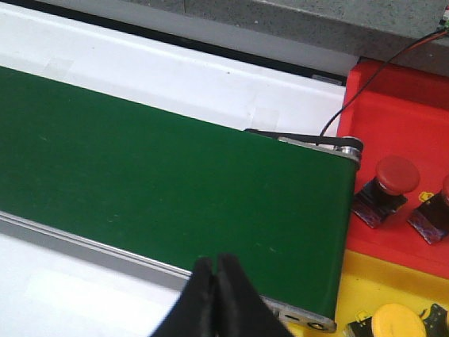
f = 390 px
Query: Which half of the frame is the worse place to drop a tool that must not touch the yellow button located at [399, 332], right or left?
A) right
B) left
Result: A
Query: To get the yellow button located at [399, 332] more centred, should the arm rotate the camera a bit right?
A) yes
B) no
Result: A
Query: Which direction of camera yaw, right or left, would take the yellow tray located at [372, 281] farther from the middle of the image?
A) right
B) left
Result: B
